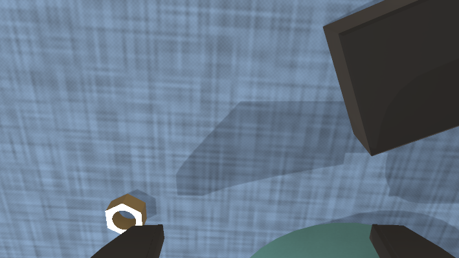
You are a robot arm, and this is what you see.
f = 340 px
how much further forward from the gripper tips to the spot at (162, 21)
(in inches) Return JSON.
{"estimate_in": 0.7}
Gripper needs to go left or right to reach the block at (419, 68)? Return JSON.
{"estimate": "right"}
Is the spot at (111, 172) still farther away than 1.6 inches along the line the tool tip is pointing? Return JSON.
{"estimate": false}
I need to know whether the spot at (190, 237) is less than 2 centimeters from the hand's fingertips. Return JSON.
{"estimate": false}
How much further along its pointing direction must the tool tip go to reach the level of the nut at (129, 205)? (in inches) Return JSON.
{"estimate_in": 0.5}
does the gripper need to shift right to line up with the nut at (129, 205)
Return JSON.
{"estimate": false}
